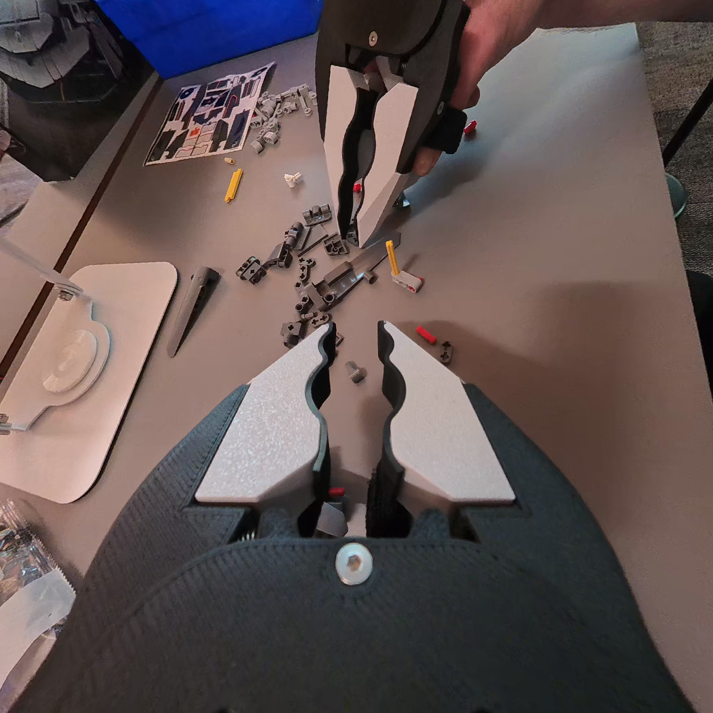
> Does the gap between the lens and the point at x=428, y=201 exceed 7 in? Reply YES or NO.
YES
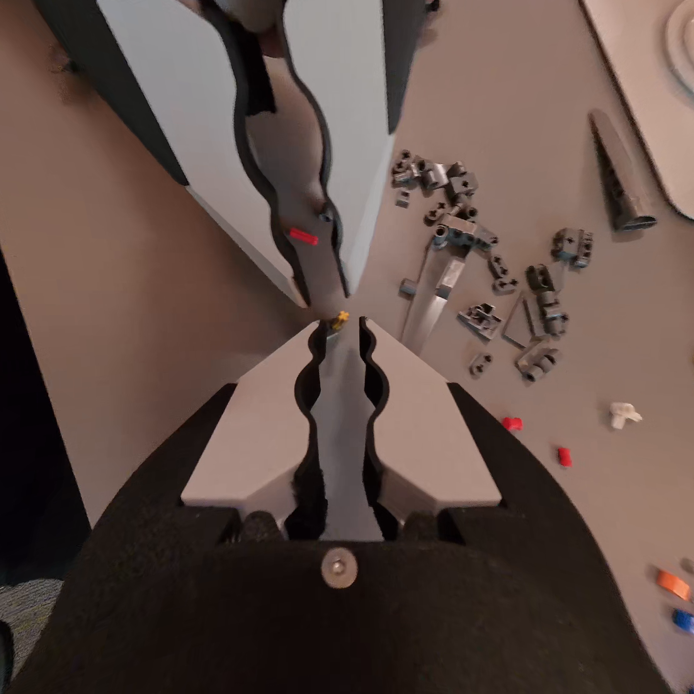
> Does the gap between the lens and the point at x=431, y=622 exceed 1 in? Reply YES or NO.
YES
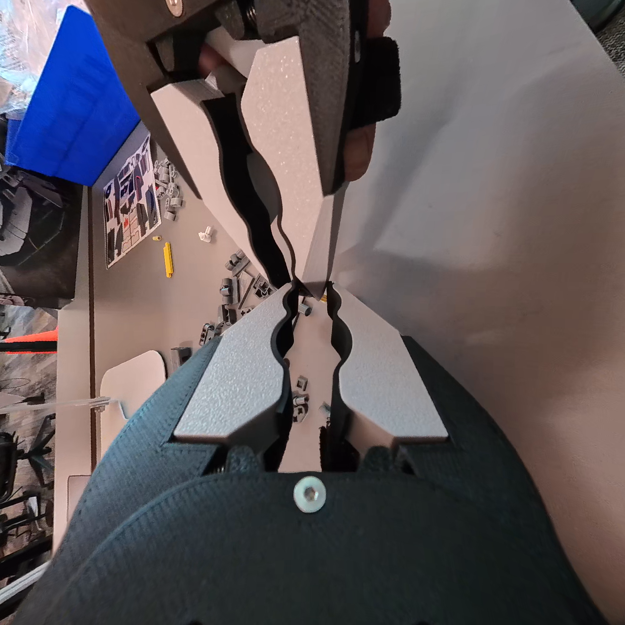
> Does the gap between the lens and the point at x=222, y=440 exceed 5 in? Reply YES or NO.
NO
